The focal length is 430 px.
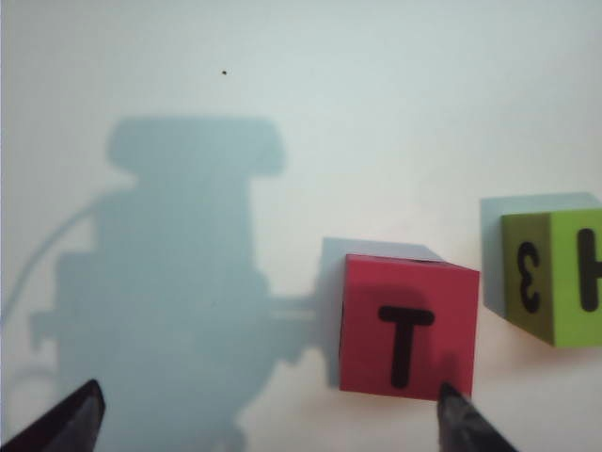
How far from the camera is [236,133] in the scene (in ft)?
0.72

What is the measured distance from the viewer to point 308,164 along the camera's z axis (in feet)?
0.71

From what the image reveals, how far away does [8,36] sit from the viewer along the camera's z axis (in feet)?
0.74

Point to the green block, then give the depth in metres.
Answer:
(554,278), 0.159 metres

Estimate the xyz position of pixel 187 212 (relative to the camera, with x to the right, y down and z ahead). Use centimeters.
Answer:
(-6.3, -0.8, 22.1)

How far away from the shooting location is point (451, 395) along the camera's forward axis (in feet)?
0.31

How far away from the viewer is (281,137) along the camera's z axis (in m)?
0.22

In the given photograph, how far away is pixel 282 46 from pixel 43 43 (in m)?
0.13

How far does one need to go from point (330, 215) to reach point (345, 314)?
2.59 inches

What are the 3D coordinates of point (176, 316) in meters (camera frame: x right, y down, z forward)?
(-0.069, 0.046, 0.222)

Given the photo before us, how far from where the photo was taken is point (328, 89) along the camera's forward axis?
0.21 meters

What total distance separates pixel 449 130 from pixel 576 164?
0.204 feet

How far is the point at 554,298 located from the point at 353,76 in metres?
0.13

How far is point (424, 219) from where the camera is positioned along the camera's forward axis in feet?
0.69

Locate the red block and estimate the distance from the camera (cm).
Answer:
(409, 330), 16.0 cm

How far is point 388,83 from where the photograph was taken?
21.3 centimetres
